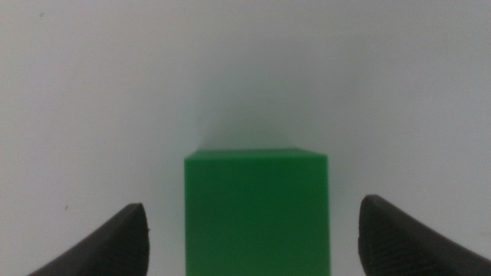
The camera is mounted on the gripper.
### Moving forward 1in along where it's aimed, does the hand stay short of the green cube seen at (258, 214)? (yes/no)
No

